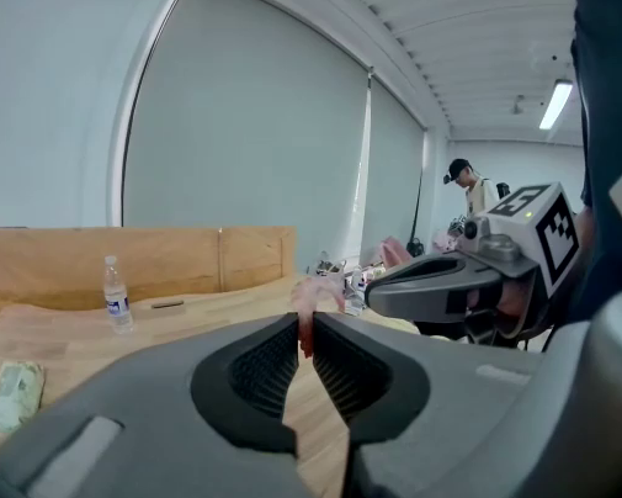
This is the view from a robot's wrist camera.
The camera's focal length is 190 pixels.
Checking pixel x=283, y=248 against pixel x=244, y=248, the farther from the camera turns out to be pixel x=283, y=248.
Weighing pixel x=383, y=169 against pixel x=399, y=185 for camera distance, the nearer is pixel x=383, y=169.
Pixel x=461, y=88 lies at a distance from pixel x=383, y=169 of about 1.78 meters.
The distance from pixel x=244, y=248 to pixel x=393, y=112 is 2.33 meters.
